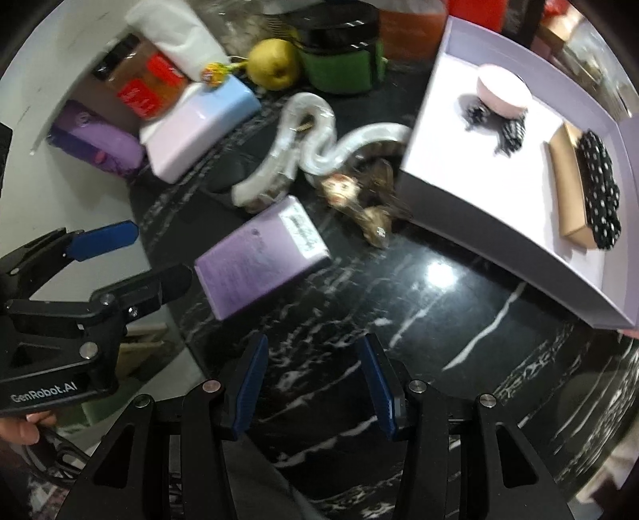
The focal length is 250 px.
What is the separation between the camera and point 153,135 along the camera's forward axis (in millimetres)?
191

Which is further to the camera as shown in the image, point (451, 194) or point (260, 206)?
point (260, 206)

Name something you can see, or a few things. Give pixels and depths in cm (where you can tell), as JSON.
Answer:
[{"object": "yellow fruit", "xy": [274, 62], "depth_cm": 15.0}, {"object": "black marbled worktop", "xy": [399, 320], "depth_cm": 15.0}, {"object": "open lilac gift box", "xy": [499, 236], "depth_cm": 10.3}, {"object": "black beaded strip", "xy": [599, 188]}]

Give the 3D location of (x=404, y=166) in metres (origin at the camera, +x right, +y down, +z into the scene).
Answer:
(0.042, -0.050, 0.102)

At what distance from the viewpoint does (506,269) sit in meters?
0.134

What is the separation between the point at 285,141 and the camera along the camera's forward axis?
144 mm

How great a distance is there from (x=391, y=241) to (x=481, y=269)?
0.067m

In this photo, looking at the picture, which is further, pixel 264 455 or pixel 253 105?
pixel 253 105

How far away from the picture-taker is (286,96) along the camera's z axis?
7.56 inches

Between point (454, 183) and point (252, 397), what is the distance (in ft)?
0.413

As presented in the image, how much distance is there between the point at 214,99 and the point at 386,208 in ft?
0.610

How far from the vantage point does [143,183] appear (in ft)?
0.738

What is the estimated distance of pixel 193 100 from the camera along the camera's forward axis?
0.181 m

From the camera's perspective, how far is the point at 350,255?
162 millimetres

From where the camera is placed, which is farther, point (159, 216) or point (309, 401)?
point (159, 216)

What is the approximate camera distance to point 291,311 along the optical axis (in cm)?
16.7

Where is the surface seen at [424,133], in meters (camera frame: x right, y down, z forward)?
(0.056, -0.071, 0.102)

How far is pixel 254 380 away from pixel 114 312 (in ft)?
0.195
